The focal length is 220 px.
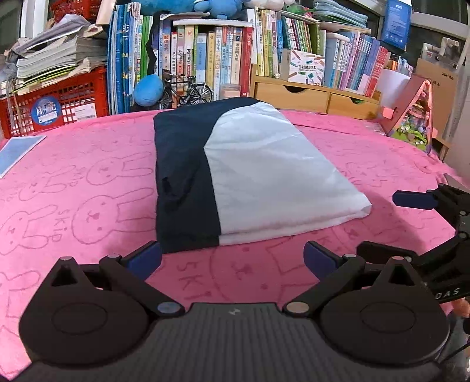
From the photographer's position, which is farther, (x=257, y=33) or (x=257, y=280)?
(x=257, y=33)

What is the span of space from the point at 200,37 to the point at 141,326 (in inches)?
23.78

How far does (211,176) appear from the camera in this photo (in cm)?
22.3

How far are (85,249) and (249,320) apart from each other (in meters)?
0.189

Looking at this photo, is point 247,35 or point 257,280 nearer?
point 257,280

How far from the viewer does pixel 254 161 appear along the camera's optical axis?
249 mm

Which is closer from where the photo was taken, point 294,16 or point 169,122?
point 169,122

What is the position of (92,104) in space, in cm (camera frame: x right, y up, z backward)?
(-33.6, 20.5, -41.2)

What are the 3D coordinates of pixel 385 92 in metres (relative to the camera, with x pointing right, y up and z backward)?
(0.535, 0.347, -0.585)

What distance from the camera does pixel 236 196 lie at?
21.1cm

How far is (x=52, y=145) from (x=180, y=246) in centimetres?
40.0

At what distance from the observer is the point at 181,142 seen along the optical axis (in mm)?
251

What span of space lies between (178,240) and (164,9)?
52.5 centimetres

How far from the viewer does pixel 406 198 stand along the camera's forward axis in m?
0.194

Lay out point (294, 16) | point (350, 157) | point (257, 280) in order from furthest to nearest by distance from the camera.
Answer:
point (294, 16) > point (350, 157) > point (257, 280)

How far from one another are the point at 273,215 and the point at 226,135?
0.423 ft

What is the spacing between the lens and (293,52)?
0.487 m

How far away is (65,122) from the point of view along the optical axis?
411 millimetres

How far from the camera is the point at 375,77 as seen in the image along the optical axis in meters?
0.592

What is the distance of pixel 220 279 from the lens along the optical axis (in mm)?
169

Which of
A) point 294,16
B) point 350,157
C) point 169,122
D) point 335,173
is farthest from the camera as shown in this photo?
point 294,16

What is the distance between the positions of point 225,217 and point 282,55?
0.545m

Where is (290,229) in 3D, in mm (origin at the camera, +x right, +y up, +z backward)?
(55, -38, -210)
